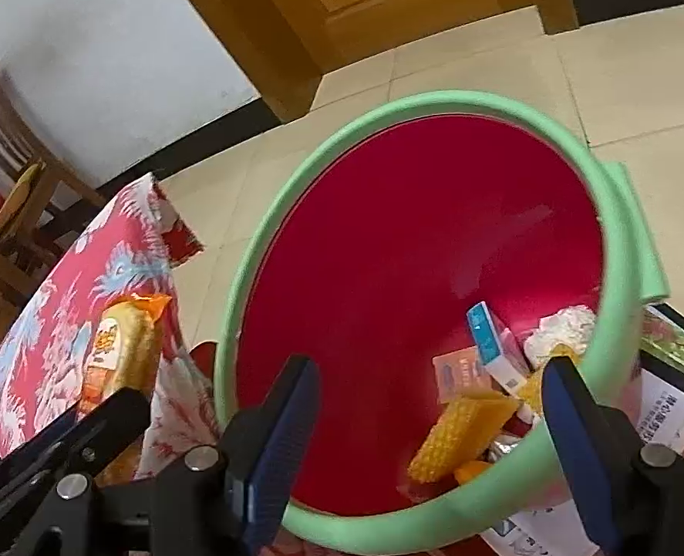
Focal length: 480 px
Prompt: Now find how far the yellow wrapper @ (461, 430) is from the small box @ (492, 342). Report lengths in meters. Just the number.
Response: 0.086

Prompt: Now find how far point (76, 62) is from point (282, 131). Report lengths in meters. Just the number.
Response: 0.844

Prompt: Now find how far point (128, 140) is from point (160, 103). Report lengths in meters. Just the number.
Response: 0.272

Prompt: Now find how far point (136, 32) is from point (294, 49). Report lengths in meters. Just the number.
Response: 0.548

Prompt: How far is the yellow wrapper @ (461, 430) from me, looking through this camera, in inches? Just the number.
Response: 12.7

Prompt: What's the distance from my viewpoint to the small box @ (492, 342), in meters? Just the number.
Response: 0.373

